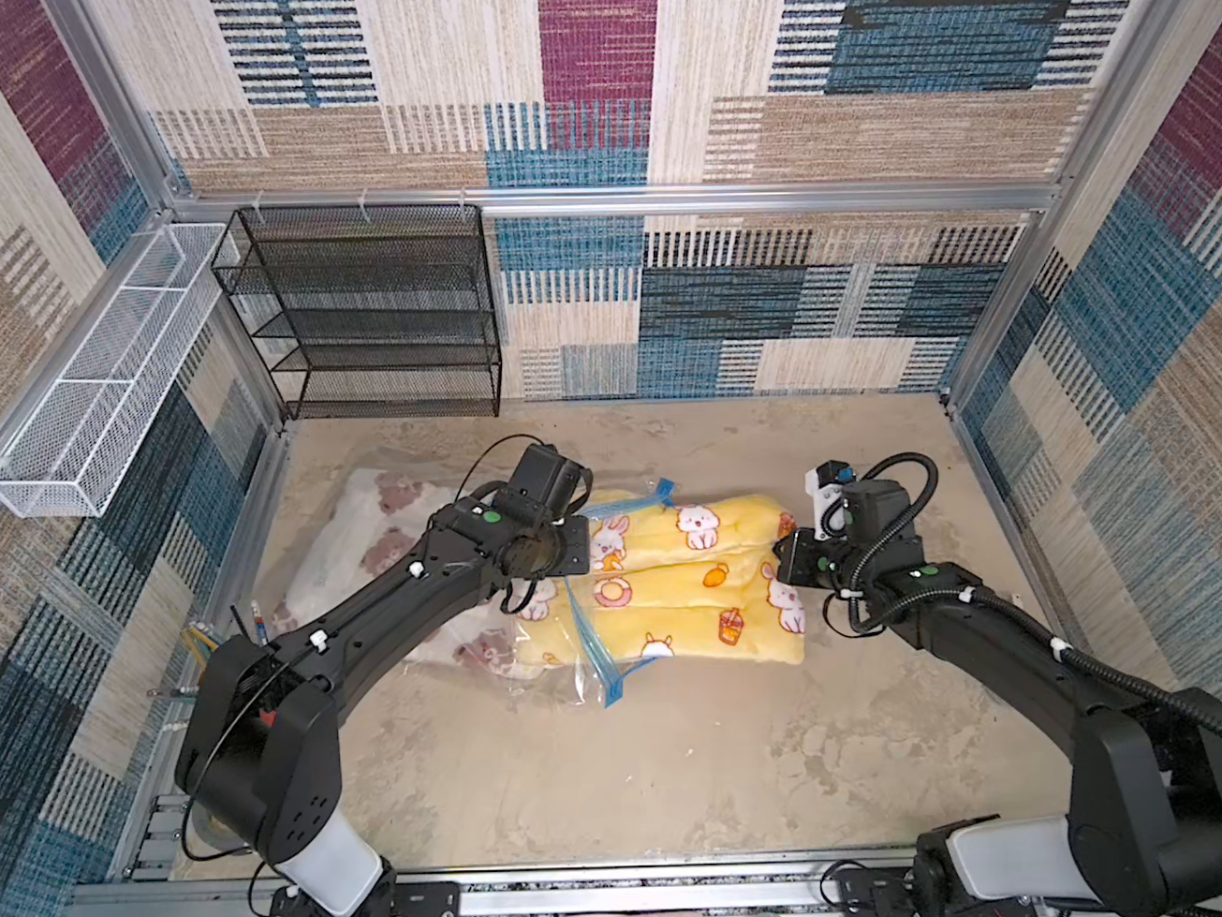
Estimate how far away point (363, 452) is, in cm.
116.0
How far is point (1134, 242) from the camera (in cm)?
85.0
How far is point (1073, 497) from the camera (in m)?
0.98
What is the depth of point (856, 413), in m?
1.22
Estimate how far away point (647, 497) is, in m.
0.95
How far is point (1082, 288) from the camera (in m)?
0.95
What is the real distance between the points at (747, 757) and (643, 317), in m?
0.67
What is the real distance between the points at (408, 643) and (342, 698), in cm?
7.0
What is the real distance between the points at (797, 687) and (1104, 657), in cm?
40.9
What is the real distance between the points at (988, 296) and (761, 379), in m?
0.37
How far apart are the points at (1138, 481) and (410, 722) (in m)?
0.94
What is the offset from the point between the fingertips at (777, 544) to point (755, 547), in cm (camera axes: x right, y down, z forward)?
-3.0, 0.3, -0.5
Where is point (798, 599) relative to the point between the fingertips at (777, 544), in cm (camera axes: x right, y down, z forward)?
1.8, 6.6, -2.9
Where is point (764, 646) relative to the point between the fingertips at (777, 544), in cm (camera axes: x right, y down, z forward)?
-2.7, 12.1, -4.1
